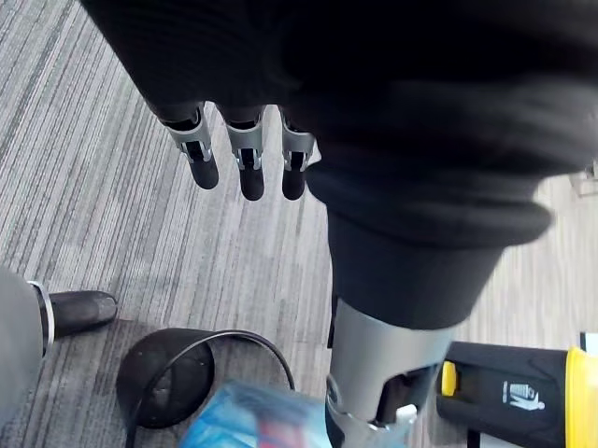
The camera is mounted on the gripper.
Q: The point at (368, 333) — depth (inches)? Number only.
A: 3.1
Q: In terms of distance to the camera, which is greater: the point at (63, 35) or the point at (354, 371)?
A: point at (63, 35)
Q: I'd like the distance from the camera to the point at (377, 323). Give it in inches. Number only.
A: 3.0
